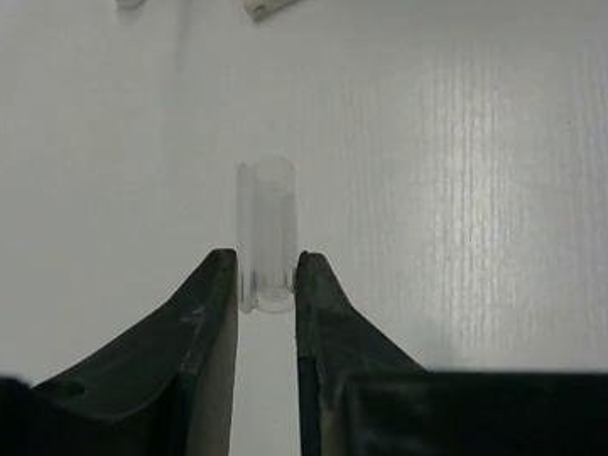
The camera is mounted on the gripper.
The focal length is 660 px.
Query: Quick one: depth of point (282,137)?
(A) 10 inches
(B) 14 inches
Result: B
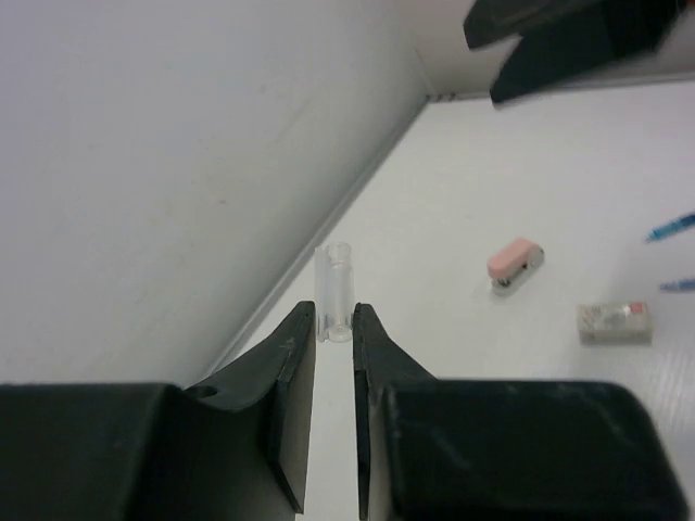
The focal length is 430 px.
Query: Quick one: depth of point (484,38)?
(A) 12 inches
(B) 6 inches
Result: B
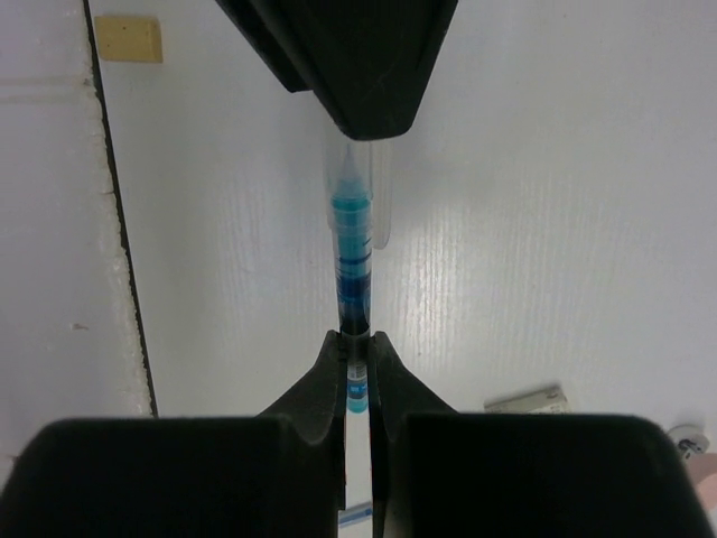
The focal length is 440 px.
Query: Quick one: depth of point (50,358)?
(A) 3 inches
(B) 6 inches
(C) 28 inches
(D) 13 inches
Result: D
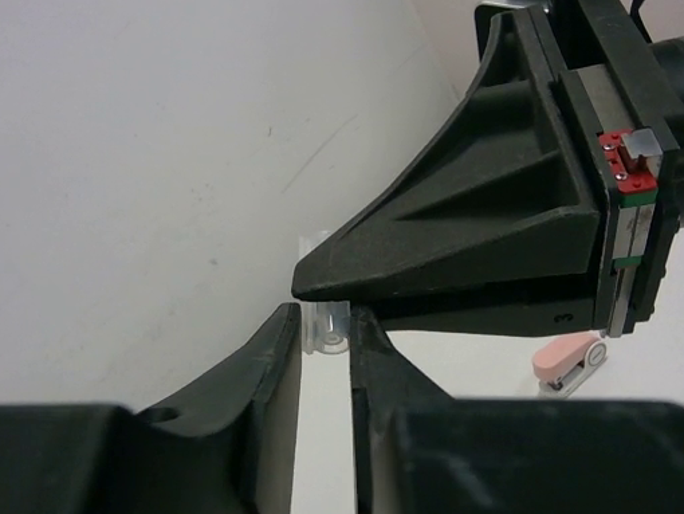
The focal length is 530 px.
Query: Quick one: depth of point (132,144)?
(A) 22 inches
(B) 46 inches
Result: A
